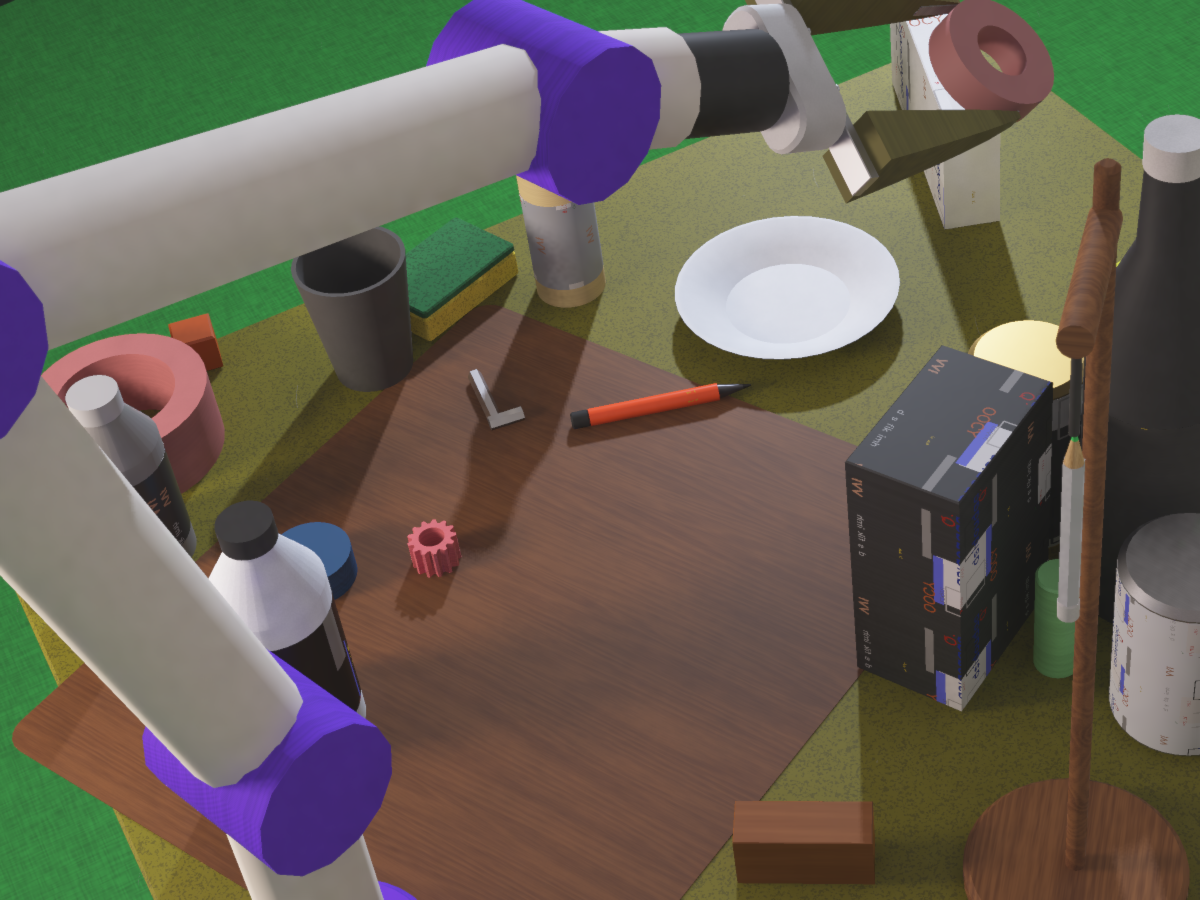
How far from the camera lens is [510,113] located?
92.0 centimetres

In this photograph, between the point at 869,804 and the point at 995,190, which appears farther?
the point at 995,190

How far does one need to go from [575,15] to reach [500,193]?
1.541 ft

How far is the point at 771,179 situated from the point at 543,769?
52.8 centimetres

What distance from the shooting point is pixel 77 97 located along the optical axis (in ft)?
11.416

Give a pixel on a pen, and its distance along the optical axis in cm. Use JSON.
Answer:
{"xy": [653, 404], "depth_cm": 134.9}

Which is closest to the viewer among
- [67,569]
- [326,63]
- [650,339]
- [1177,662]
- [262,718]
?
[67,569]

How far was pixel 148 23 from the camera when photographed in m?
3.620

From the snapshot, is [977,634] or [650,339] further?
[650,339]

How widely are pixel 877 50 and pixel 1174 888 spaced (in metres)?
2.404

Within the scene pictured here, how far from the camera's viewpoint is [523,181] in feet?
4.542

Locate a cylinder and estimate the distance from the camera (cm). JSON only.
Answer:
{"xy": [1049, 628], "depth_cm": 113.9}

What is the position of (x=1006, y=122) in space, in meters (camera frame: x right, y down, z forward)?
(0.210, -0.169, 1.124)

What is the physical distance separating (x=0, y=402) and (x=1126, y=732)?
0.652 metres

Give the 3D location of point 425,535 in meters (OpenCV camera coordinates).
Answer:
(-0.103, 0.050, 1.281)

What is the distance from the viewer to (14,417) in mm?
709

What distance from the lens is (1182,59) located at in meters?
3.190

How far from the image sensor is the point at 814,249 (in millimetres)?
1441

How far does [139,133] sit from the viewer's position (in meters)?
3.382
